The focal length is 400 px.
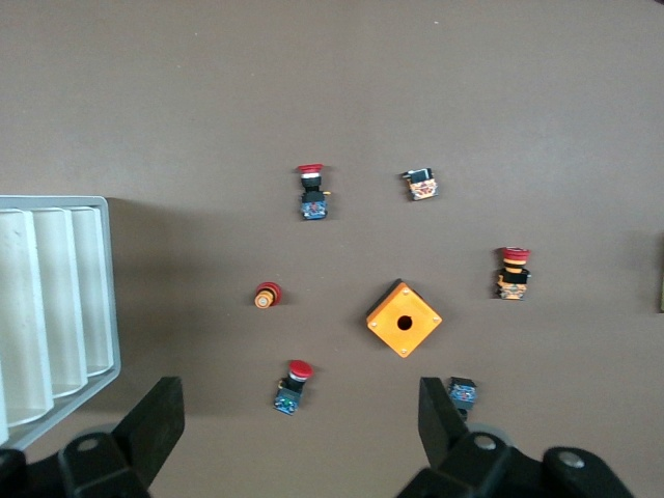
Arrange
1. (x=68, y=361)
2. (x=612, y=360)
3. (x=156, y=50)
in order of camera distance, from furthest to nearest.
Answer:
(x=612, y=360)
(x=156, y=50)
(x=68, y=361)

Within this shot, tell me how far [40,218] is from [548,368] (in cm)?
74.8

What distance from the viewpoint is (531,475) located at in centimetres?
10.1

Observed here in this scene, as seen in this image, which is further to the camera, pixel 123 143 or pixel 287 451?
pixel 287 451

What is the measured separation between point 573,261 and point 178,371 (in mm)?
639

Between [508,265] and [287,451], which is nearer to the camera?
[508,265]

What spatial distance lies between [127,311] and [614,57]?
0.818 meters

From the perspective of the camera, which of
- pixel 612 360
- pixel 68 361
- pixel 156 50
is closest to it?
pixel 68 361

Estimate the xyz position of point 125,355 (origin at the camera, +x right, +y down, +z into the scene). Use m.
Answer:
(-0.338, 0.164, 0.643)

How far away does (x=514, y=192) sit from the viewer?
1.950 feet

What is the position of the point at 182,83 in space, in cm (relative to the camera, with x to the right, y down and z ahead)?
(-22.4, -24.9, 58.4)

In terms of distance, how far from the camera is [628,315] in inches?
24.20

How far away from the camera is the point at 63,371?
1.764ft

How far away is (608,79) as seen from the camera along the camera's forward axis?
570 mm

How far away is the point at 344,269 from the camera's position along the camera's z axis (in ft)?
2.020

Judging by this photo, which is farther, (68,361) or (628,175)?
(628,175)

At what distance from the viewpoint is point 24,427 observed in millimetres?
466

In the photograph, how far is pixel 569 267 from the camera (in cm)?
60.7

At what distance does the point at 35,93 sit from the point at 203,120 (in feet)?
0.832

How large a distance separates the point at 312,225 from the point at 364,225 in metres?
0.078

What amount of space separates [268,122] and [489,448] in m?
0.561

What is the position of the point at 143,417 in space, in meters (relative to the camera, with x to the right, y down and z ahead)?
(-0.058, 0.050, 0.121)

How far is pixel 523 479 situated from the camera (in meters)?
0.100
